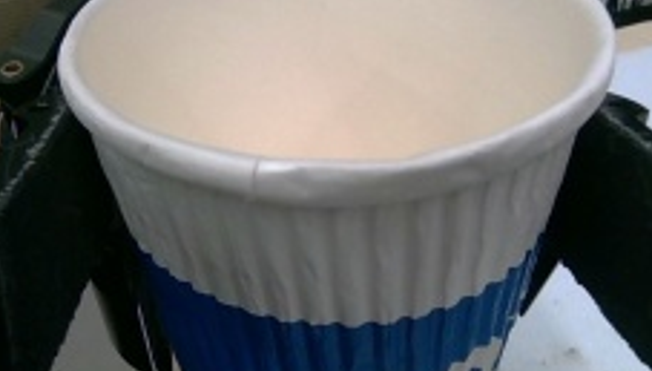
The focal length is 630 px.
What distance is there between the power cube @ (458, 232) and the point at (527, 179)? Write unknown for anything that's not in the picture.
unknown
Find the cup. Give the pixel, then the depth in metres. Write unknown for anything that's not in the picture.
(337, 202), 0.06 m
